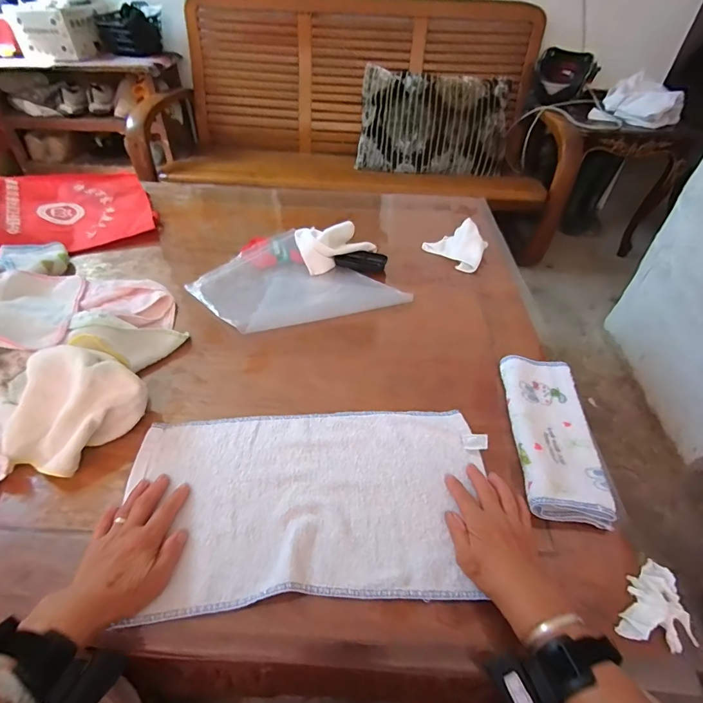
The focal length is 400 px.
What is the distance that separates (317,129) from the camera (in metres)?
1.83

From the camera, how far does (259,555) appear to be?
0.45 meters

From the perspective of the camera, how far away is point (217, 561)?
1.440 ft

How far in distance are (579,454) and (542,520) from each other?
0.361ft

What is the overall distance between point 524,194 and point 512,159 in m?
0.37

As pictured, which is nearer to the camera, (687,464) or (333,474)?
(333,474)

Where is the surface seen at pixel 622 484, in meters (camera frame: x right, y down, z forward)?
(0.744, 0.365, 1.089)

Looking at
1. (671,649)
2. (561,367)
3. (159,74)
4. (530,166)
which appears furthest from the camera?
(530,166)

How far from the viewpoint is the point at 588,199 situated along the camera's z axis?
186.8 centimetres

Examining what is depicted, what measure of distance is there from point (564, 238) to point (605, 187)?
273mm

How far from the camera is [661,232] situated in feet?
3.96

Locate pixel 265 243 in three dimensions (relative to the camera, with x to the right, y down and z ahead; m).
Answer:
(-0.193, -0.242, 0.891)

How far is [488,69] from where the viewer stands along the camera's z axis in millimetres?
1627

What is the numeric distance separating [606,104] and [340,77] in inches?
42.67

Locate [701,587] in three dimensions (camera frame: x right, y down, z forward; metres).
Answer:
(0.820, 0.553, 0.929)

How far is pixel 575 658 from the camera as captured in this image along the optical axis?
0.33 m

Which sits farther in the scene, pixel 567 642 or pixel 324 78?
pixel 324 78

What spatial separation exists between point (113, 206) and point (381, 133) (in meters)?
1.12

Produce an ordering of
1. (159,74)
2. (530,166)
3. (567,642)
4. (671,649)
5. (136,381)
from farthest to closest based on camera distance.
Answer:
(530,166), (159,74), (136,381), (671,649), (567,642)

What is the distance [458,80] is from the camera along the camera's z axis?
1.58 m

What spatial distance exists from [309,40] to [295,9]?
0.371 ft

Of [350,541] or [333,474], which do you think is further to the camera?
[333,474]

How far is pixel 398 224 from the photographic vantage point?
99.8cm
